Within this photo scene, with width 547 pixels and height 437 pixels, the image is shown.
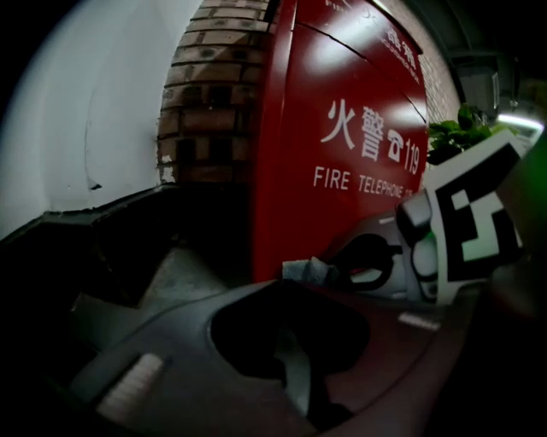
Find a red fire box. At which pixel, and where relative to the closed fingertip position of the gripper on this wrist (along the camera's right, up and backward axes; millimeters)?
[342,128], offset (53, 138, 7)

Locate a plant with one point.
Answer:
(457, 132)

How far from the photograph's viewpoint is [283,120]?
8.7cm

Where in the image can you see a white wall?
(94,111)

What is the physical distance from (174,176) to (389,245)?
37.4 cm

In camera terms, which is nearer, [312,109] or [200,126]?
[312,109]

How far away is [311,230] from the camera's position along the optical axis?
132 mm

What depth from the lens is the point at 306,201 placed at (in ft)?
0.387

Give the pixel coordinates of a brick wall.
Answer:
(209, 93)

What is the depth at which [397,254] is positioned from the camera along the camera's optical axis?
3.36 inches

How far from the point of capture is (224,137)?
23.4 centimetres

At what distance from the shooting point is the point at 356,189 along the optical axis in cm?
13.3

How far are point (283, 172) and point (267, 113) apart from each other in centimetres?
4.8

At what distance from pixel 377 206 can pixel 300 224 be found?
12.3 cm

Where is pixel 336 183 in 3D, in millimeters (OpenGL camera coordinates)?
(58, 34, -121)

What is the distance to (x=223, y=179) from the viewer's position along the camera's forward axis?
0.873 feet

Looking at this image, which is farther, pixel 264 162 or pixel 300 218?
pixel 300 218

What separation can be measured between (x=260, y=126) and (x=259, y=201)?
5.8cm

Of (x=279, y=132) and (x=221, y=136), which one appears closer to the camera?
(x=279, y=132)

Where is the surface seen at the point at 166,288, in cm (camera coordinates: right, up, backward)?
(-19.0, -12.2, -16.1)

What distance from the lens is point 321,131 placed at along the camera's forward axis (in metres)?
0.098
